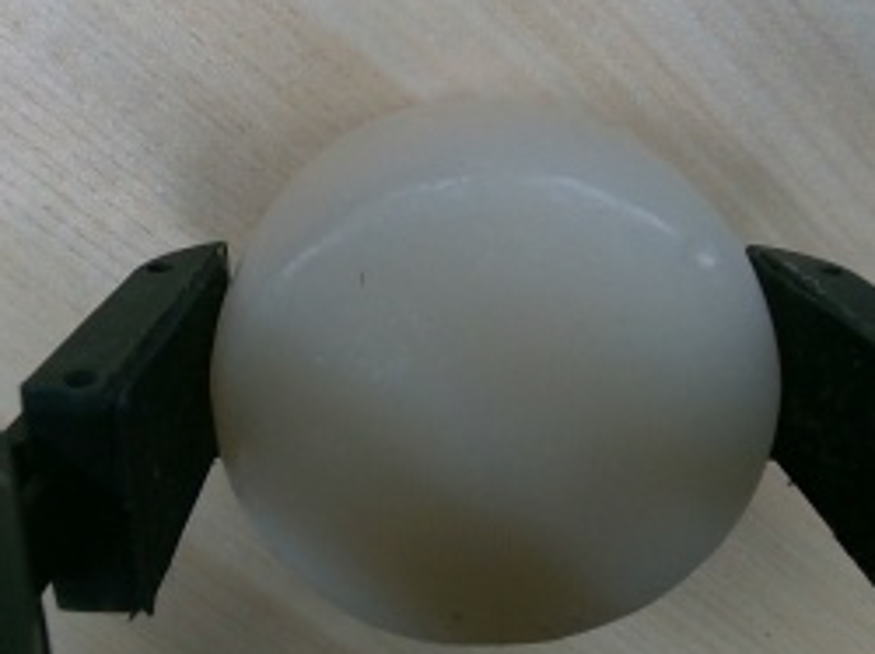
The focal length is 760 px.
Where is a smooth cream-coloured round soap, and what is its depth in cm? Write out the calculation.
Pixel: (498, 375)
Edge pixels: (215, 375), (775, 375)
Size in pixels = 775 - 215 = 560 px
Real size ≈ 5.9 cm
Depth = focal length * real size / size in pixels = 760 * 5.9 / 560 = 8.0 cm
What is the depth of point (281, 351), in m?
0.077
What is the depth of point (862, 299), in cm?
8.0
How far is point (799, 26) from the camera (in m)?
0.107
